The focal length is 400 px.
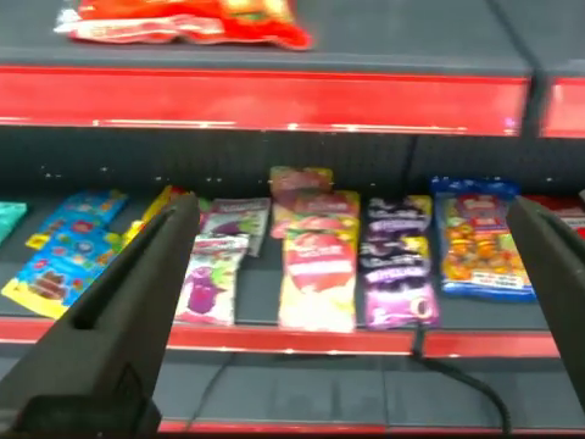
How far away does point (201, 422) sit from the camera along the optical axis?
2.862 ft

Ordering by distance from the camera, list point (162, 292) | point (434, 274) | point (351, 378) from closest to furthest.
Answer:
1. point (162, 292)
2. point (434, 274)
3. point (351, 378)

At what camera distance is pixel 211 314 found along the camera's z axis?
1.973ft

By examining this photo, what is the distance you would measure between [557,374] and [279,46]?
3.239ft

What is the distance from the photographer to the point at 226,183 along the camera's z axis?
2.549 ft

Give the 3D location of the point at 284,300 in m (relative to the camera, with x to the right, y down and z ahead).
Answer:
(-0.011, 0.123, 0.613)

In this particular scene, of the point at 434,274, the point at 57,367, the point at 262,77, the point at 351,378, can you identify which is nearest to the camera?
the point at 57,367

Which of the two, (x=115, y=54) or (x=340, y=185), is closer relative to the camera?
(x=115, y=54)

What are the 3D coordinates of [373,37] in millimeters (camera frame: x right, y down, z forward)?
(61, -137, 301)

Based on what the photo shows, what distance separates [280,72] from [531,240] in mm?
211

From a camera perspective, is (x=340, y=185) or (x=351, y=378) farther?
(x=351, y=378)

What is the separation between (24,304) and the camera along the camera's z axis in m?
0.66

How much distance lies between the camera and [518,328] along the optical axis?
0.57 meters

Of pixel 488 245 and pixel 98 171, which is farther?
pixel 98 171

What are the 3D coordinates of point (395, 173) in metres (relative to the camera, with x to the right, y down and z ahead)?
(0.190, -0.083, 0.729)

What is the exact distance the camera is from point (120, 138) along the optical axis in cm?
72.5

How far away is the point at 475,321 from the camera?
57.7 centimetres

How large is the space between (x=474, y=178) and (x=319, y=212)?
0.30 m

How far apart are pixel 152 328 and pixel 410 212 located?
2.122 ft

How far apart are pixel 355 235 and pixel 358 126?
389 millimetres

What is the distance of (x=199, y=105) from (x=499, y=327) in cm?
52.2

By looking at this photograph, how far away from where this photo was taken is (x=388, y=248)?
654 millimetres

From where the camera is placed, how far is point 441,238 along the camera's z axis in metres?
0.64
